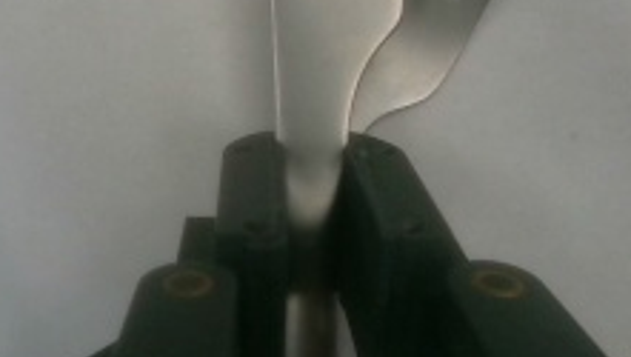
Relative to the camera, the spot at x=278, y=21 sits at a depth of 9.0 cm.
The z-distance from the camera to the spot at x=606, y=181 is 11.9 cm.
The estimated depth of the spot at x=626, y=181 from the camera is 11.9 cm.
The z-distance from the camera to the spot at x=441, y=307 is 7.2 cm.
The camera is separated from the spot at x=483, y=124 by 11.8 cm.
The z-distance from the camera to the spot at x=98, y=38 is 11.5 cm.
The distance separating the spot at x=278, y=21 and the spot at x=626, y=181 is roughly 7.2 cm.
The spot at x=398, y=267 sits 7.3 cm from the camera.
